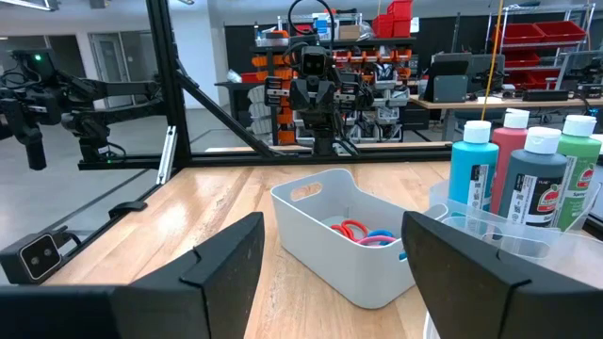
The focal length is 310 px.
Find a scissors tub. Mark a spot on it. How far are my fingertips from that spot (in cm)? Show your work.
Where the fingertips would meet: pixel (333, 223), depth: about 10.9 cm
Scissors tub: pixel (318, 201), depth: about 46.9 cm
Ahead = object depth - fingertip depth = 46.9 - 10.9 = 36.0 cm
Right of the fingertips: about 1.3 cm
Down from the fingertips: about 2.6 cm
Distance = sqrt(ahead^2 + right^2 + down^2) = sqrt(36.0^2 + 1.3^2 + 2.6^2) = 36.1 cm
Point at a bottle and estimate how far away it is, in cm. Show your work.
Pixel: (474, 151)
Opposite edges: (467, 203), (479, 120)
Apparent size = sqrt((479 - 467)^2 + (203 - 120)^2) = 84 px
Actual size: about 9.8 cm
Distance from the camera = focal length * actual size / apparent size = 310 * 9.8 / 84 = 36.2 cm
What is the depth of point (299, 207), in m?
0.45
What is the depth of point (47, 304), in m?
0.04
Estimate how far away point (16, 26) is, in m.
4.59
